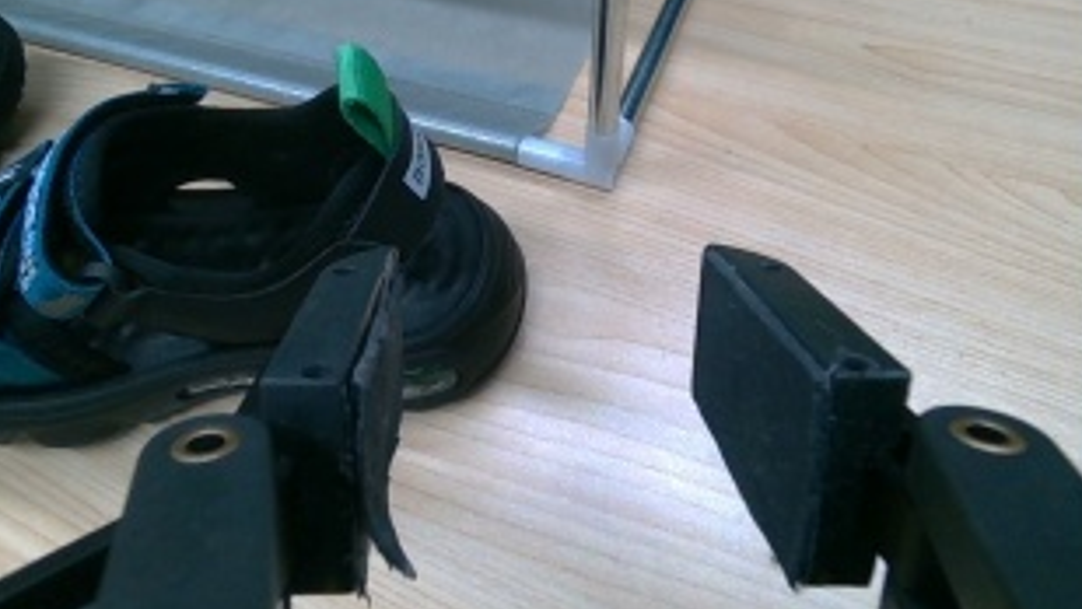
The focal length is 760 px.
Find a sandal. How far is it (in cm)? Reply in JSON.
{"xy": [89, 313], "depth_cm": 17.6}
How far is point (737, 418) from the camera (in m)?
0.090
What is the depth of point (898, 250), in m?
0.245
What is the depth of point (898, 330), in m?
0.228
